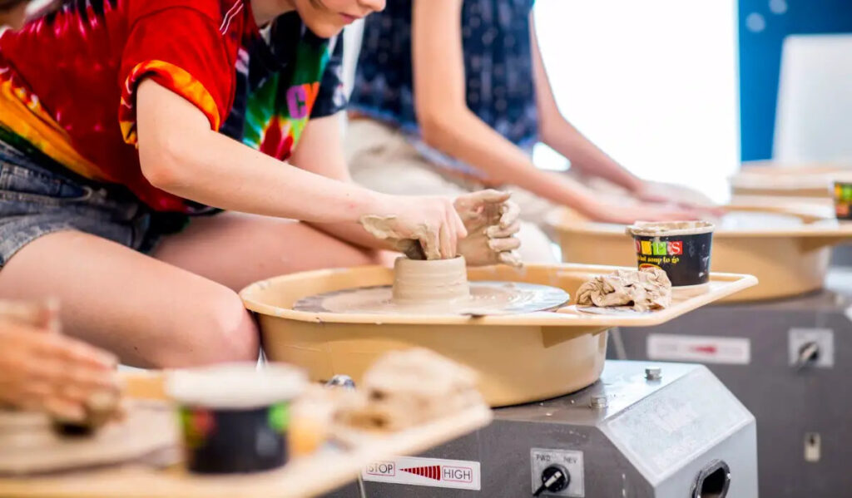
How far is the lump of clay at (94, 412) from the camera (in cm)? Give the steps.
Edge pixels: (57, 434), (120, 398)
True size ≈ 6.3 cm
Size in the image = √((120 - 57)² + (434 - 398)²) = 73 px
Focal length ≈ 1960 px
Distance = focal length × true size / size in the image = 1960 × 6.3 / 73 = 169.2 cm
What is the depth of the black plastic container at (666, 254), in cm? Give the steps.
Edge pixels: (627, 232), (713, 232)
True size ≈ 9.8 cm
Size in the image = 713 - 627 = 86 px
Distance = focal length × true size / size in the image = 1960 × 9.8 / 86 = 223.3 cm
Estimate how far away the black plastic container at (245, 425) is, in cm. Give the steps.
Edge pixels: (166, 384), (306, 384)
True size ≈ 11.6 cm
Size in the image = 306 - 166 = 140 px
Distance = focal length × true size / size in the image = 1960 × 11.6 / 140 = 162.4 cm
